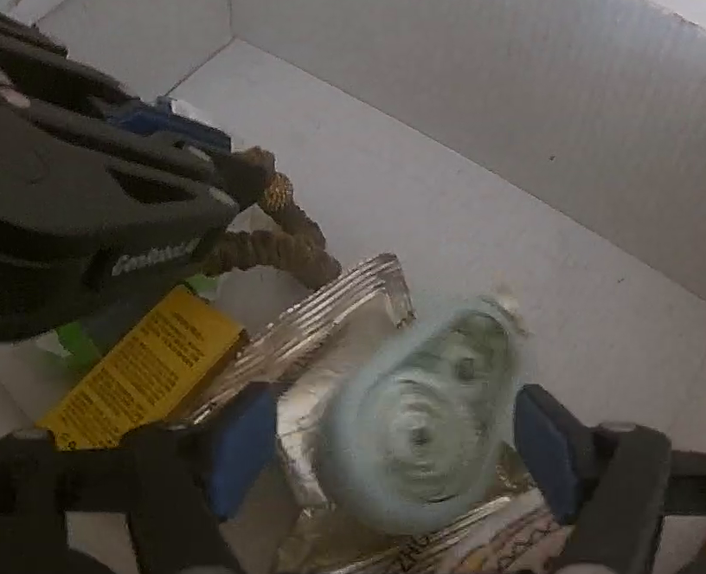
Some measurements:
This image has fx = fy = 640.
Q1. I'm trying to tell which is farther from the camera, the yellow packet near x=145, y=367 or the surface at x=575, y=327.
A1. the surface at x=575, y=327

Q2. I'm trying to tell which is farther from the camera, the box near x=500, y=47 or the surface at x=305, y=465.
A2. the box near x=500, y=47

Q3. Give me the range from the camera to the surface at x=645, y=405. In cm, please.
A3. approximately 22.0 cm

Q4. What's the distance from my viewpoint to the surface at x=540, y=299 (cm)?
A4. approximately 24.3 cm

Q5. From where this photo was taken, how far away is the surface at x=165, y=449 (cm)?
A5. approximately 8.7 cm

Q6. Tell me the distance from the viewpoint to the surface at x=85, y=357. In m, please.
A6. approximately 0.214 m

